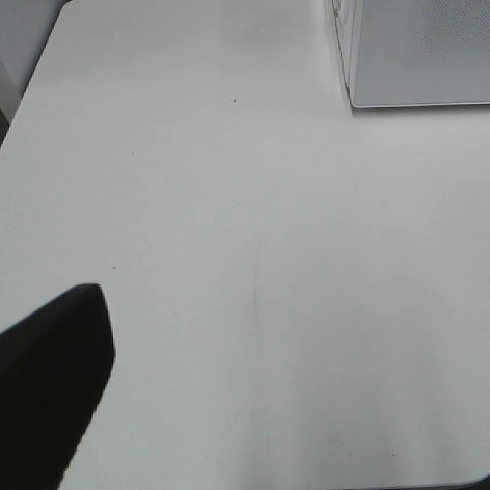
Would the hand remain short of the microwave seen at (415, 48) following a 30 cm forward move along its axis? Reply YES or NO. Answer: YES.
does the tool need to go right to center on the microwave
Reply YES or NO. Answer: YES.
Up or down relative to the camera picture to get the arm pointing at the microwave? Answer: up
